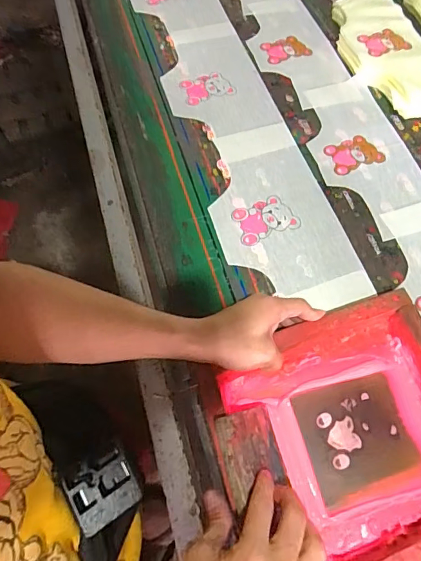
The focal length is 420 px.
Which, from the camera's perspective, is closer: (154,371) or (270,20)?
(154,371)

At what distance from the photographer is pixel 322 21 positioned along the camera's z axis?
0.73 meters

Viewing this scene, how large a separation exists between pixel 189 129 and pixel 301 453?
478 millimetres

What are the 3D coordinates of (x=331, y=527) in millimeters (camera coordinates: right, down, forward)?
(124, 238, 454)

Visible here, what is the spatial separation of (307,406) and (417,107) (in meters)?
0.51

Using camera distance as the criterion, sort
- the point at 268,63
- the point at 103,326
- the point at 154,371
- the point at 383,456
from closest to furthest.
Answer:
the point at 103,326 < the point at 383,456 < the point at 154,371 < the point at 268,63

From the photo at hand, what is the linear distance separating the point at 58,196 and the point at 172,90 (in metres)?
1.21

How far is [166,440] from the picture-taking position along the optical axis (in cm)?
50.8

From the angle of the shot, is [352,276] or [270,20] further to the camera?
[270,20]

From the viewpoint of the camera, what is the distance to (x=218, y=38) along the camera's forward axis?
2.387 feet

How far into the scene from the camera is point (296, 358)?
511 mm

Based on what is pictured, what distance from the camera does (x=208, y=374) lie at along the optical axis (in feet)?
1.53

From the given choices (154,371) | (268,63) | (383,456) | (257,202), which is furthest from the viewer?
(268,63)

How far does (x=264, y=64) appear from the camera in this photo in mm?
700

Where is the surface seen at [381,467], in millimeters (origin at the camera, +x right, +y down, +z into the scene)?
(184, 192, 470)

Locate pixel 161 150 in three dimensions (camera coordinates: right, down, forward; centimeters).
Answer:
(-7.4, -20.5, 63.5)

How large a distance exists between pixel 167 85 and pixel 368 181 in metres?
0.37

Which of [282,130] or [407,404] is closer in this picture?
[407,404]

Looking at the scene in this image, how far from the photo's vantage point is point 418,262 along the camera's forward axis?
54.8 centimetres

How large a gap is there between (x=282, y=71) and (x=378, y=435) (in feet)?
1.92

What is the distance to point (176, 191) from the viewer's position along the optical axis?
1.986ft

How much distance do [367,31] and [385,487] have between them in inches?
27.19

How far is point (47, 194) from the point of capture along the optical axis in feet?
5.76
